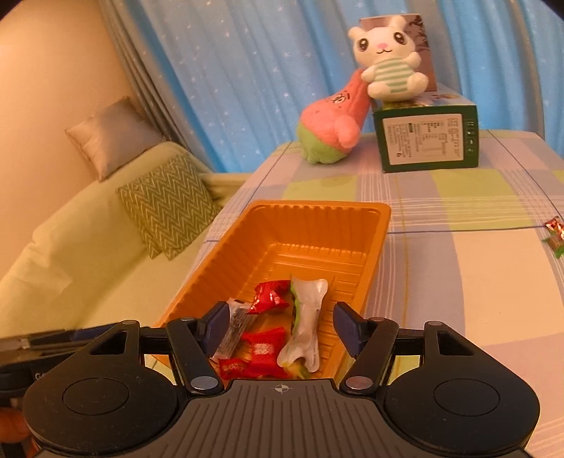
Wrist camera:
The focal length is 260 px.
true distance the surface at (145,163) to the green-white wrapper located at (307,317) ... 123.2 centimetres.
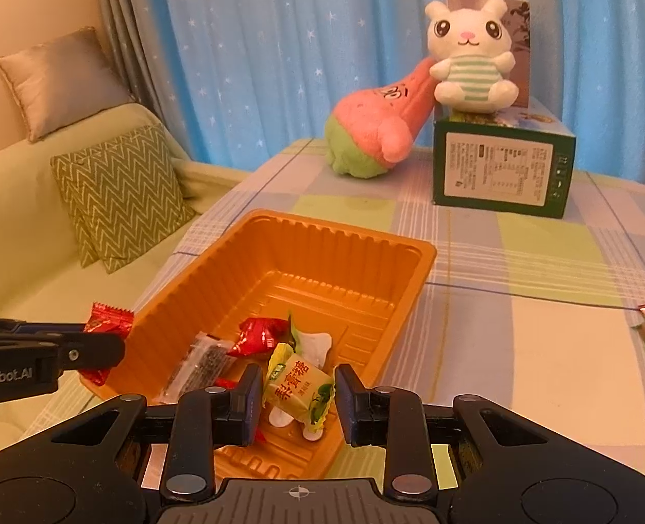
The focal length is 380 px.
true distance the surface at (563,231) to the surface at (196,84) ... 122.7 centimetres.
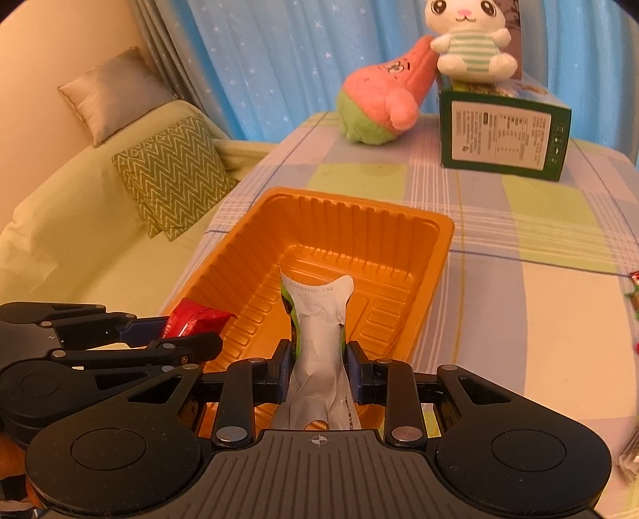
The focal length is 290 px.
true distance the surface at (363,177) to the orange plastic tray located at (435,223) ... 20.6 centimetres.
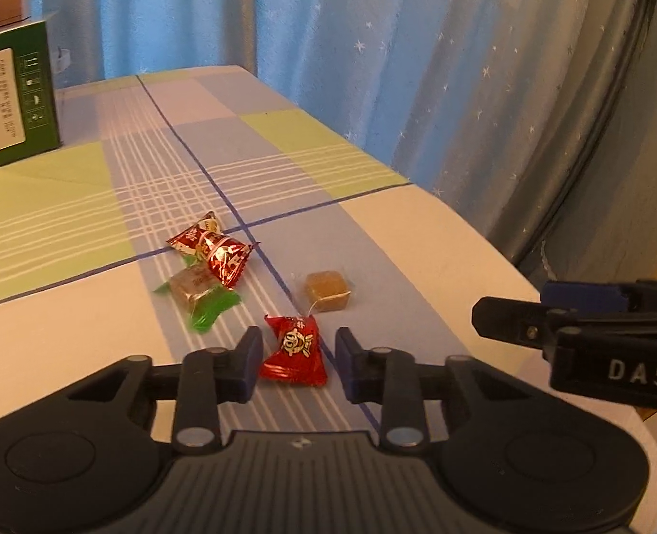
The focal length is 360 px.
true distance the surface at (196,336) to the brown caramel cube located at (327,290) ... 7.3 centimetres.
